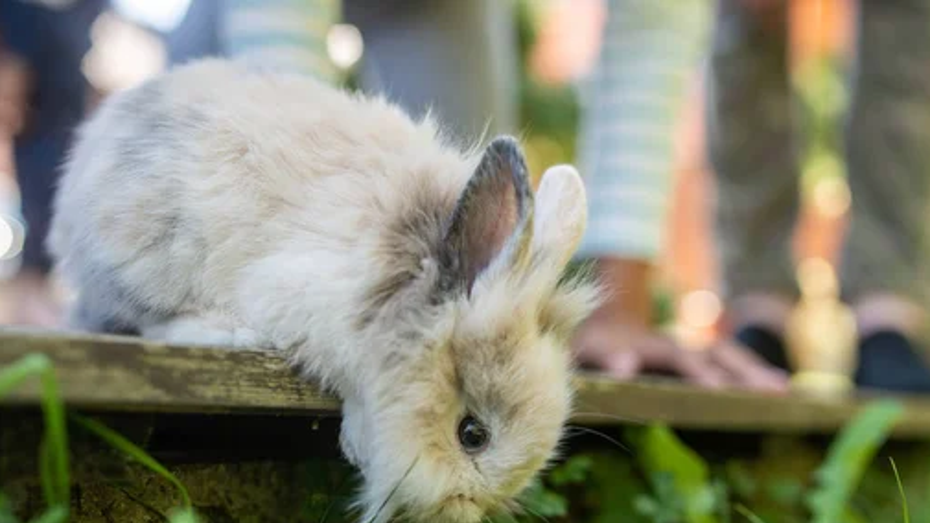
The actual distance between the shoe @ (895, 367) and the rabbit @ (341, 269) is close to 663 mm.
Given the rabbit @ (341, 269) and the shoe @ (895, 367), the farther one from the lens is the shoe.
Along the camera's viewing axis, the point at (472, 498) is 692 mm out.
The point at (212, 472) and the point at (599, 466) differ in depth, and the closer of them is the point at (212, 472).
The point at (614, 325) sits 1022 mm from the camera.
